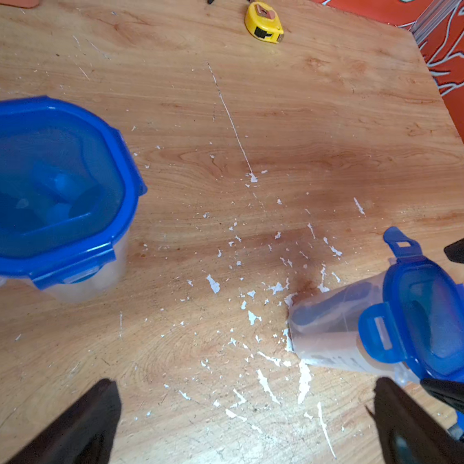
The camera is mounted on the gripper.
- the blue lid near x=23, y=179 sideways correction: Left 101 millimetres.
- the blue lid near x=23, y=179 along-axis offset from fingertips: 59 millimetres.
- the blue lid near x=23, y=179 vertical displacement from gripper boresight, wrist camera: Up 54 millimetres.
